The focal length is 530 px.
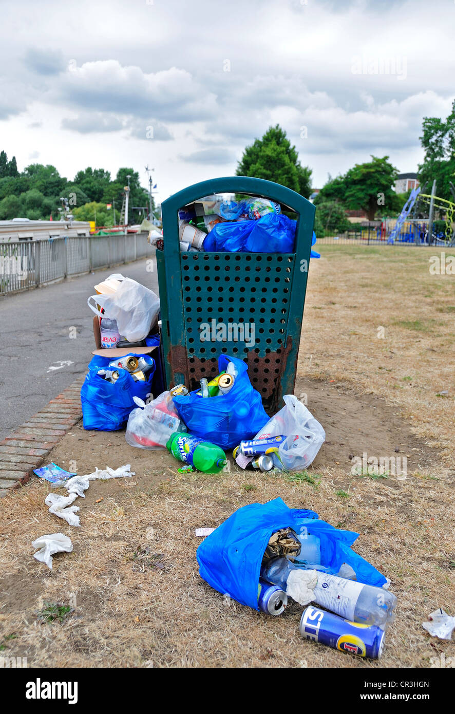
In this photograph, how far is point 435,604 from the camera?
2.12 metres

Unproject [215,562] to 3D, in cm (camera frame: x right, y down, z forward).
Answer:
(-5, 85, 218)

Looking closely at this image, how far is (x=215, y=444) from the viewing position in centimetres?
344

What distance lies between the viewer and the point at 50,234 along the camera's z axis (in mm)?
29750

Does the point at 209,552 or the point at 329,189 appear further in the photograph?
the point at 329,189

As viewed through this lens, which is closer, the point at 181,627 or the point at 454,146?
the point at 181,627

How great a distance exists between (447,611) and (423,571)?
25cm

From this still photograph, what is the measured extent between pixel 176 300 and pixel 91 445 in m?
1.15

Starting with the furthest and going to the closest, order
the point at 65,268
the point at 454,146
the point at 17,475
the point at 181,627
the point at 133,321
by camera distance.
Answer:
the point at 454,146
the point at 65,268
the point at 133,321
the point at 17,475
the point at 181,627

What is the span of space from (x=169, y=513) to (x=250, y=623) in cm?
85

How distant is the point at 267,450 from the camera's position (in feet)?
10.7

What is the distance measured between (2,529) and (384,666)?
1.82 meters

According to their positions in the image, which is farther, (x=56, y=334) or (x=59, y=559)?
(x=56, y=334)

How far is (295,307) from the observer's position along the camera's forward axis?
357 centimetres

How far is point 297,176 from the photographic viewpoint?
5362 cm

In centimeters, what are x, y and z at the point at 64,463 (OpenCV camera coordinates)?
(-103, 67, 333)

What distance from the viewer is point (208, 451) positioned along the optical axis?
3238mm

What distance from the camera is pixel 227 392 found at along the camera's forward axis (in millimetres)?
3354

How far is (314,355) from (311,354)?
6 cm

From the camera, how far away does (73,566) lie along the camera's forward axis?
231cm

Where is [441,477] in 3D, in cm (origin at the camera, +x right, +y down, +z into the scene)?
(133, 74, 326)

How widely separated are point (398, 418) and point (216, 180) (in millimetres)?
2365

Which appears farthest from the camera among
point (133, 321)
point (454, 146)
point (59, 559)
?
point (454, 146)
